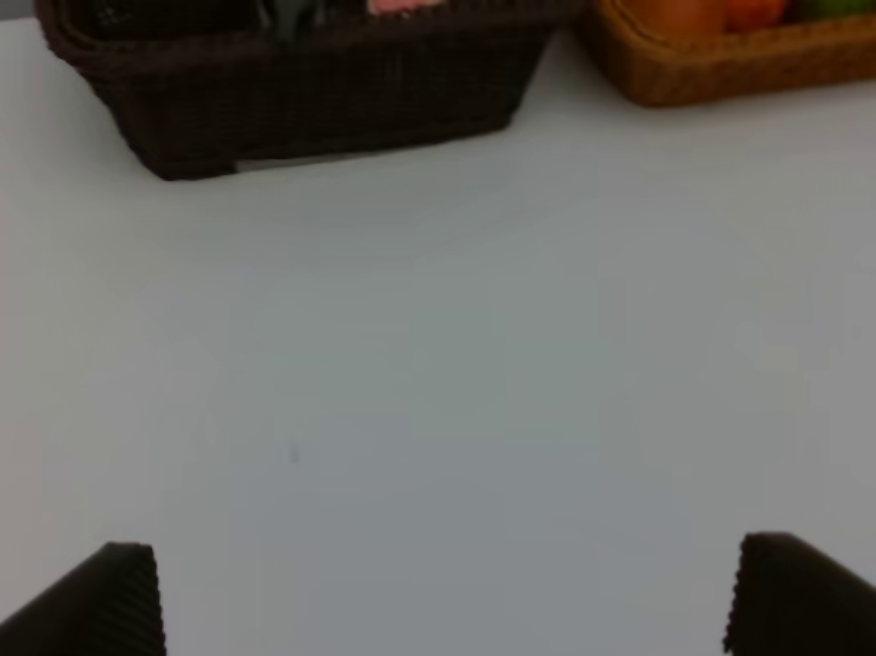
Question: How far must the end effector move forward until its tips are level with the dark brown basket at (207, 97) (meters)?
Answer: Something like 0.353 m.

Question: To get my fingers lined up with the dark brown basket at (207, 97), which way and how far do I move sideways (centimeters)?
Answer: Around 10.7 cm to the left.

